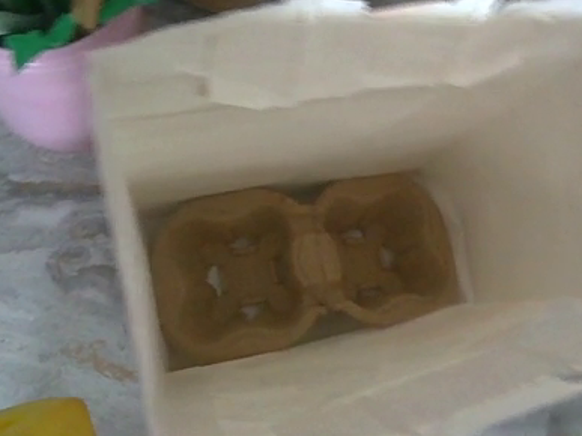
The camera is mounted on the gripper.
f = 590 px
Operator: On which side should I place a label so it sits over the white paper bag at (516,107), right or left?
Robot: right
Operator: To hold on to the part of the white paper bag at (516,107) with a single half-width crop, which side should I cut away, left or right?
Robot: left
